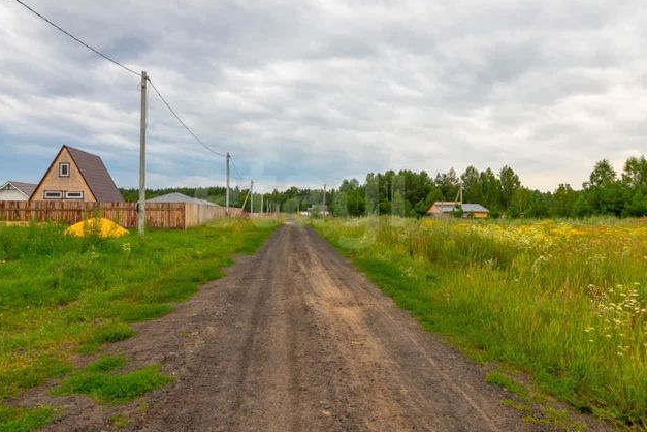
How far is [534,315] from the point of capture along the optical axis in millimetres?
6194

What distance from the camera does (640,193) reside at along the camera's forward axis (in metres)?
52.8

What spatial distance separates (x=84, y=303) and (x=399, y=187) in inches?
2076

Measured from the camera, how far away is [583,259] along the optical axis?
29.1 feet

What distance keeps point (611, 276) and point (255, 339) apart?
6.86 meters

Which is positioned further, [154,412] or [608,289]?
[608,289]

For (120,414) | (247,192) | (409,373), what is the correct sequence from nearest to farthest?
(120,414) < (409,373) < (247,192)

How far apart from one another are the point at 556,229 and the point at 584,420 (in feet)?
36.9

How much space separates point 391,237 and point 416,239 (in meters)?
3.15

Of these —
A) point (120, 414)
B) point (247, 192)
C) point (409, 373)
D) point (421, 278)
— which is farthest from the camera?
point (247, 192)

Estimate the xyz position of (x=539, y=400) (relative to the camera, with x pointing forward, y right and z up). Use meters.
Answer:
(4.25, 2.22, -1.91)

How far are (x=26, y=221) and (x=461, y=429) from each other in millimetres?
34281

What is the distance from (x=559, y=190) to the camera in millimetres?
81864

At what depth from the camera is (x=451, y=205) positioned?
79.7 metres

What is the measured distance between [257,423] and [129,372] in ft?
6.39

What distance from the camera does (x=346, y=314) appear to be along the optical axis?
7.53 meters

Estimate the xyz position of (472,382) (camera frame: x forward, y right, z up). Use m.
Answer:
(4.65, 1.69, -1.91)

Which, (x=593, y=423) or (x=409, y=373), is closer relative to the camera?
(x=593, y=423)

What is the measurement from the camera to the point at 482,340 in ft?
19.6

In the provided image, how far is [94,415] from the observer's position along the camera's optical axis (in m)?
3.55

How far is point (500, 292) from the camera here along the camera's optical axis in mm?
7565

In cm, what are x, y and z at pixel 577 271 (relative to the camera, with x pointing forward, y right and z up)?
(832, 515, -112)

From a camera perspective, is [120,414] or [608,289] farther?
[608,289]
